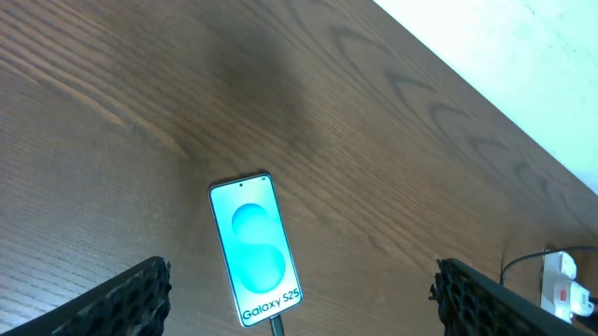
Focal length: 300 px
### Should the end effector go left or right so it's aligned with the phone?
left

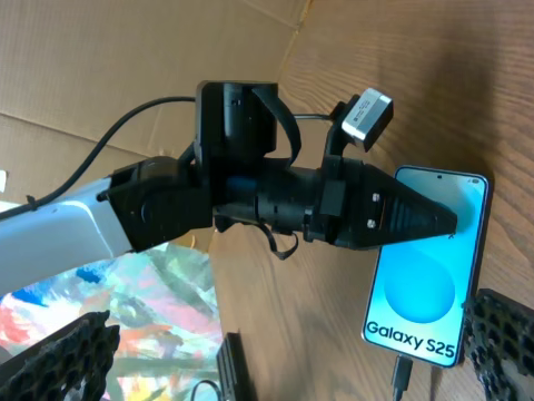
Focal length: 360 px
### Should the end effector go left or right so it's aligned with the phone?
right

